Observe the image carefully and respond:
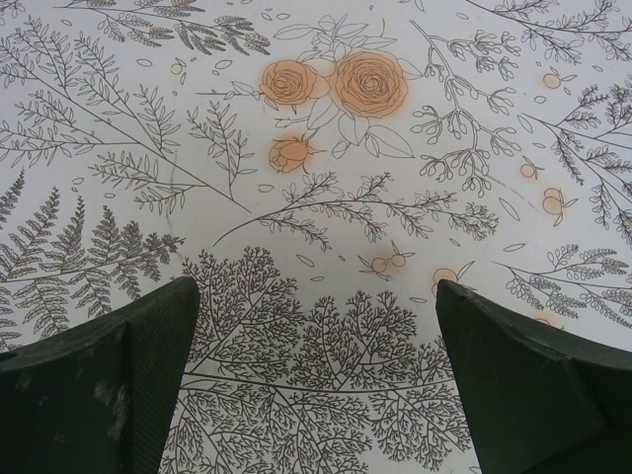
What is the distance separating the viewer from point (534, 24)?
0.691 feet

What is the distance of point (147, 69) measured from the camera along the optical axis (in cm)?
19.5

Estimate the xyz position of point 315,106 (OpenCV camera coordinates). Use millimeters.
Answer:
(2, -66, 194)

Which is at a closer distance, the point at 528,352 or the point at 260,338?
the point at 528,352

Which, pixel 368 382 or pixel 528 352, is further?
pixel 368 382

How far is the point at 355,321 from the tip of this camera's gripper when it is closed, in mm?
32

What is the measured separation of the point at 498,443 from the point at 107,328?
10.2cm

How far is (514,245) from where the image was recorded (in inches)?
7.11

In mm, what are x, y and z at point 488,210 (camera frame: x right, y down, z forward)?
(84, -13, 184)

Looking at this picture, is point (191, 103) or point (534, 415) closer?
point (534, 415)

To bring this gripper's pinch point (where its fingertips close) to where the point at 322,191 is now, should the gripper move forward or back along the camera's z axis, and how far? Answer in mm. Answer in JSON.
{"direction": "forward", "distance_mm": 34}

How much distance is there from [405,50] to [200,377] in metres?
0.189

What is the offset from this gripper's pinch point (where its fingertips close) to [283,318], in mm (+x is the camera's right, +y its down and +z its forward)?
(-14, 16, 20)

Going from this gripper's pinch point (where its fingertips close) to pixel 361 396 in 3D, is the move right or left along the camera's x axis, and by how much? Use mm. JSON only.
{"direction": "right", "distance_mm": 20}

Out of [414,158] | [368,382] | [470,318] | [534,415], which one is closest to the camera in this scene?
[534,415]

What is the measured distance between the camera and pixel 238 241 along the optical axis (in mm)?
176

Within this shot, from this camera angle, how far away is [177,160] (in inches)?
7.25

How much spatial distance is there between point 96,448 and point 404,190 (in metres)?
0.153

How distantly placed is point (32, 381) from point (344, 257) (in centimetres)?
12.9

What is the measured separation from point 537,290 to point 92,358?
0.177 m

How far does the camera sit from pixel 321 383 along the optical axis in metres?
0.163

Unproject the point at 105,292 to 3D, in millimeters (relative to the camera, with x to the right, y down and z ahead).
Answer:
(-91, 24, 169)

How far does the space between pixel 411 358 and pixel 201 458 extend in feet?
0.313

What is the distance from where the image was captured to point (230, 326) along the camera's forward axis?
167 mm

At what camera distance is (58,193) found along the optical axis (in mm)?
178

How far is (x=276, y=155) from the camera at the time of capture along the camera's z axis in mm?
187

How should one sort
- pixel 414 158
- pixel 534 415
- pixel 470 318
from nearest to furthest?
pixel 534 415
pixel 470 318
pixel 414 158
